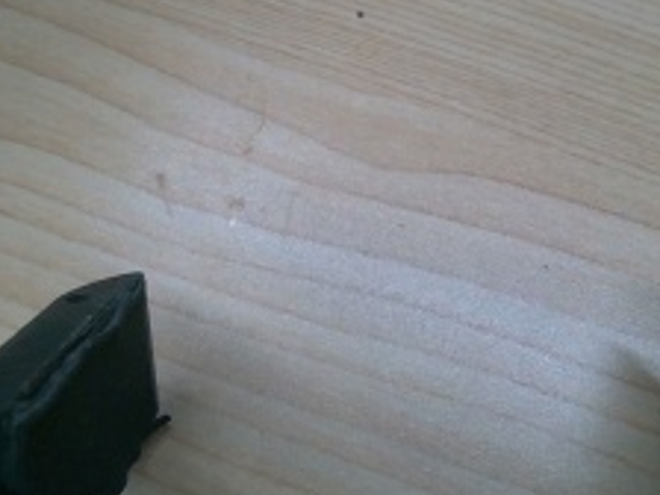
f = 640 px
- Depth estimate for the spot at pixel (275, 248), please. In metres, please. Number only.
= 0.115
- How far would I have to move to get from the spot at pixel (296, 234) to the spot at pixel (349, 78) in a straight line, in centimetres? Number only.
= 3.9
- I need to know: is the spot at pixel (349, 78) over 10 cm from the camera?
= Yes
